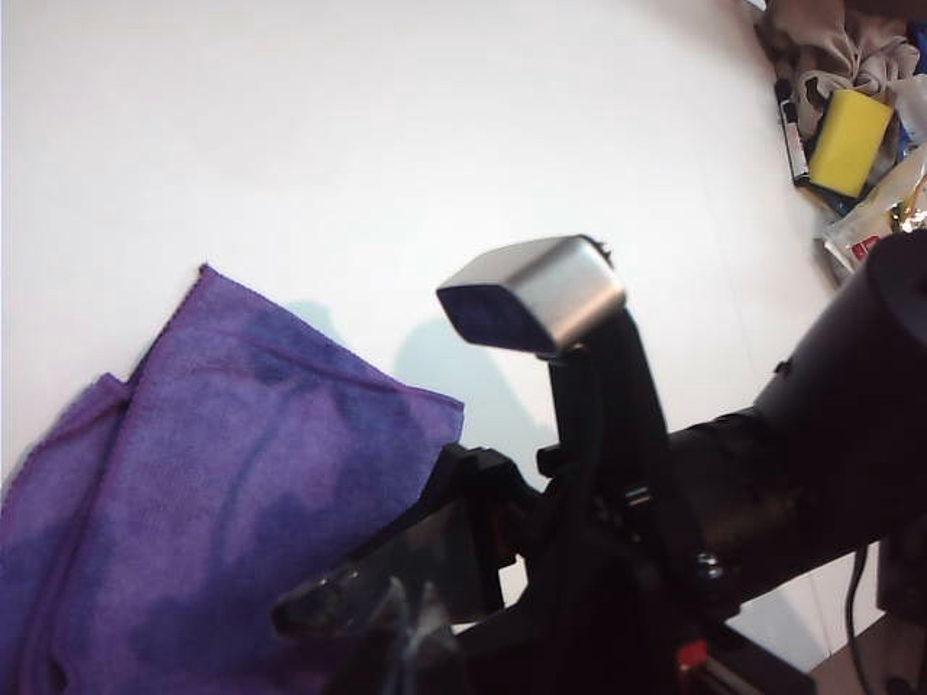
the cloth @ column 197, row 485 side relative to gripper (left/right): left
the cloth @ column 197, row 485 distance along gripper axis (centimetres): 13
